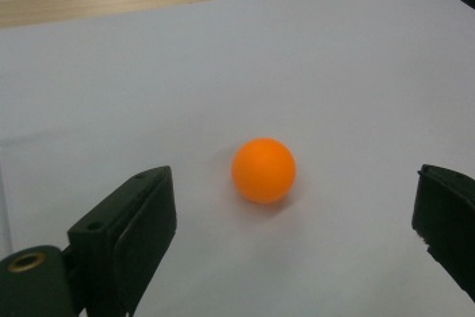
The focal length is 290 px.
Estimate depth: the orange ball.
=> 168 millimetres.
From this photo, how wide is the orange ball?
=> 38 millimetres.
